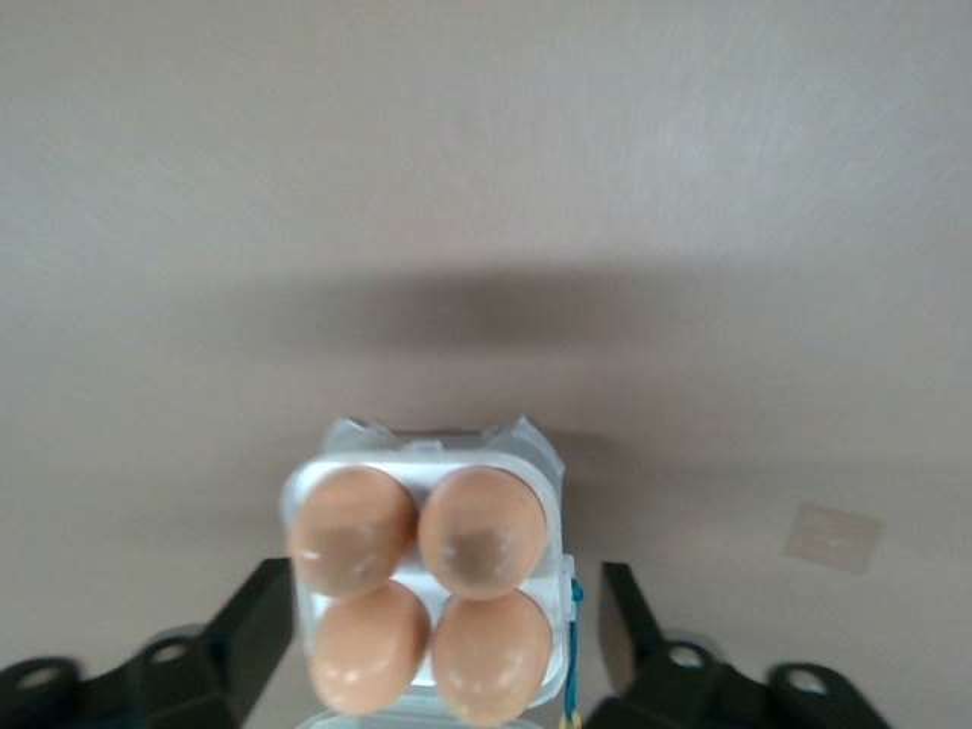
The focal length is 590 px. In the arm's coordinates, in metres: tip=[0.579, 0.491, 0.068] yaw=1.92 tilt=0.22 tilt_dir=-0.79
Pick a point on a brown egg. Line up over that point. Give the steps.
Brown egg: pixel (483, 524)
Going straight down, the gripper lands at: (466, 548)
Error right in the picture: about 0.005 m
Error up in the picture: about 0.006 m
Picture right, in the arm's axes = (cos(yaw), sin(yaw)) = (cos(1.92), sin(1.92)) = (-0.342, 0.940)
Picture up, in the arm's axes = (-sin(yaw), cos(yaw)) = (-0.940, -0.342)
Move = error right * picture right + error up * picture up = 0.005 * (-0.342, 0.940) + 0.006 * (-0.940, -0.342) = (-0.007, 0.003) m
Target = tip + move = (0.579, 0.491) + (-0.007, 0.003) = (0.572, 0.494) m
Distance to move = sqrt((-0.007)^2 + 0.003^2) = 0.008 m
Lined up before moving (within 0.02 m)? 0.008 < 0.02, so yes
